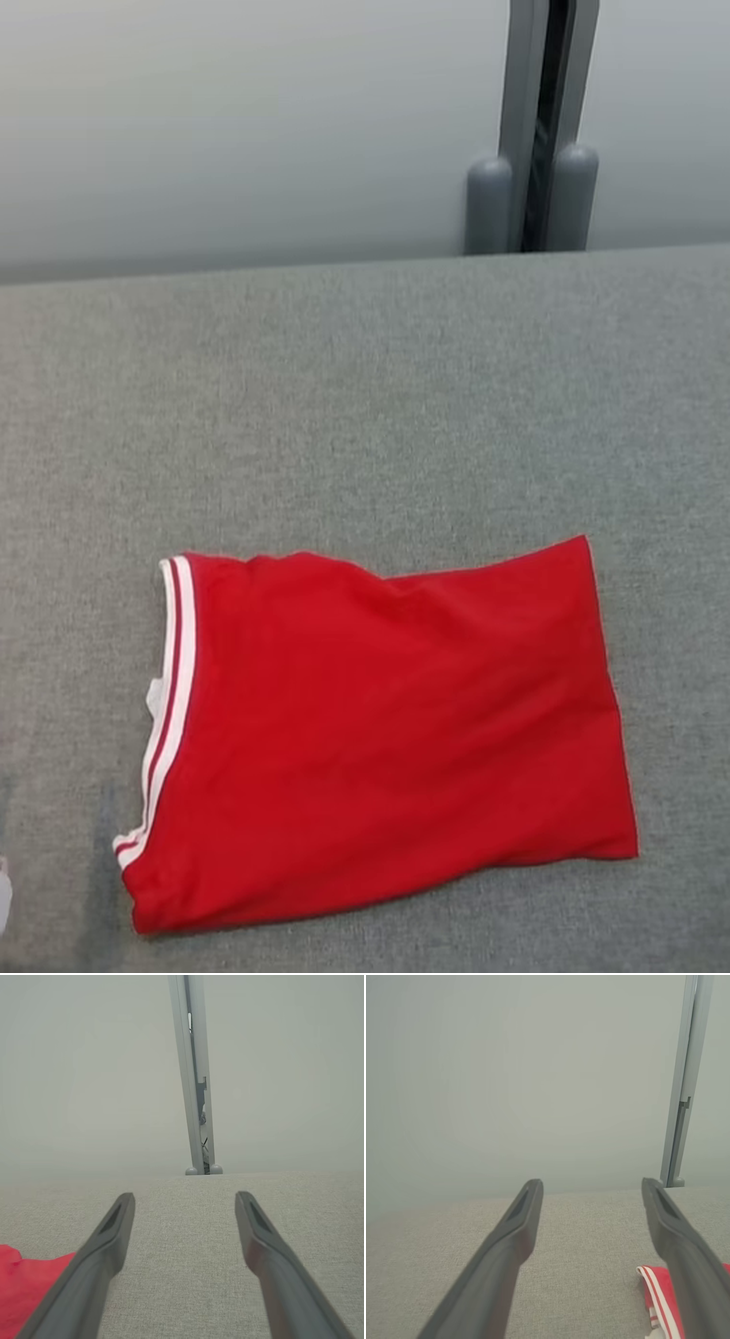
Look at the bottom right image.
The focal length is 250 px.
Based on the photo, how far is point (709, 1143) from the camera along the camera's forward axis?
70.8 centimetres

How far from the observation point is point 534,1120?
68.7 centimetres

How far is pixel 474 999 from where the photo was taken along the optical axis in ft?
1.960

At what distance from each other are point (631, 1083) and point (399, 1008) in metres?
0.562

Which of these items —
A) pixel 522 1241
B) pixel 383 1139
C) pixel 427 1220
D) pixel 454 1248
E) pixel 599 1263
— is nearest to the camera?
pixel 522 1241

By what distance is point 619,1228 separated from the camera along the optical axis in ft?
1.151

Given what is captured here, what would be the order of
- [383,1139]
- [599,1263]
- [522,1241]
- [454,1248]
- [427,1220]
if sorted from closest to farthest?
1. [522,1241]
2. [599,1263]
3. [454,1248]
4. [427,1220]
5. [383,1139]

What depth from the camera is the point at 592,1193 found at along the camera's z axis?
1.539 feet

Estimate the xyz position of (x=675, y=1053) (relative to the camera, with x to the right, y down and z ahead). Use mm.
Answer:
(340, -282, 628)

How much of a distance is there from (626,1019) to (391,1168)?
28.31 inches

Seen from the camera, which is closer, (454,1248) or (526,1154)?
(454,1248)

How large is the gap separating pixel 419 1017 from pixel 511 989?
0.212m

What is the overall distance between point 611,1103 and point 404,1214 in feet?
1.728

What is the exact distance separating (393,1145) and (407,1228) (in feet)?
1.179

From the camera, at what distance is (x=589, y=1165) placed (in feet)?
2.399

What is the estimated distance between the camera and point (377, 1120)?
68.4 cm

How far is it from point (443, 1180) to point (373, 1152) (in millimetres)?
175

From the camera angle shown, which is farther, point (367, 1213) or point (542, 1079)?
point (367, 1213)

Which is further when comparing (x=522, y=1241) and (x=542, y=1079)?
(x=542, y=1079)

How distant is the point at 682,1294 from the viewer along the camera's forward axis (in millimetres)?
63

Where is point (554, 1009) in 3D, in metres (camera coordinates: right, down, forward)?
(0.017, -0.349, 0.601)

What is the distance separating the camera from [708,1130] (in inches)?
27.34

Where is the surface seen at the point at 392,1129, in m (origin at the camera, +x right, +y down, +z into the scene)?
(-0.382, -0.069, 0.692)
